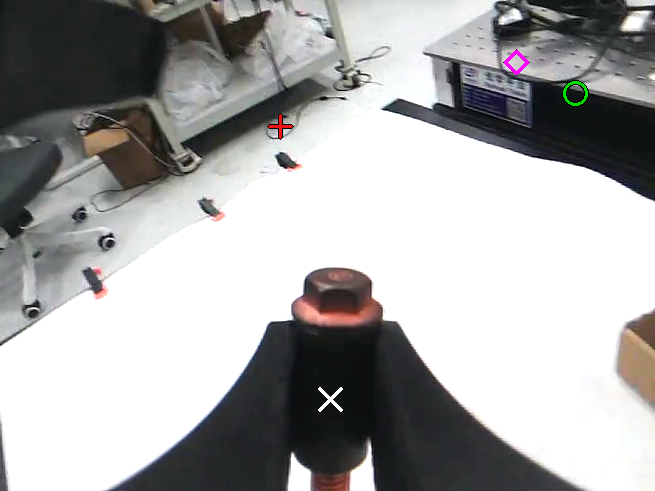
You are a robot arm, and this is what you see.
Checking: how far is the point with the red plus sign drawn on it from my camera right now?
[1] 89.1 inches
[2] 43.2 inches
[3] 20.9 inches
[1]

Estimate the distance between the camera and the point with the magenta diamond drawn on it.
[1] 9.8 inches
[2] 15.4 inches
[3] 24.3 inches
[3]

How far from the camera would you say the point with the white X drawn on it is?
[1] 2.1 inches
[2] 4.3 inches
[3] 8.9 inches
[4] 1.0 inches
[2]

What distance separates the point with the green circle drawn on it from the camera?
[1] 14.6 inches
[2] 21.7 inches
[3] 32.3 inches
[2]

